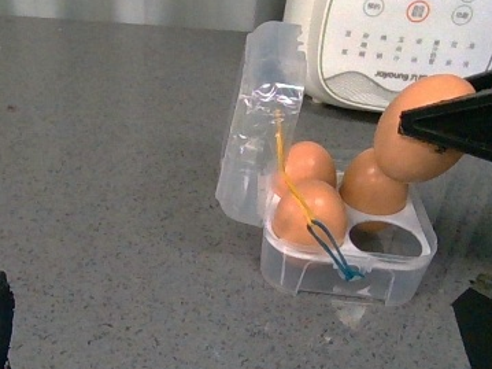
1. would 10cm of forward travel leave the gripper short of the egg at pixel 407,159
yes
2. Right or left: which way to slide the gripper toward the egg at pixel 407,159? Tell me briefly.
From what I can see, right.
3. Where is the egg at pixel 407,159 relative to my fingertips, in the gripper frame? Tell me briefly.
Move the gripper 10.6cm right, 6.4cm down and 17.2cm forward.
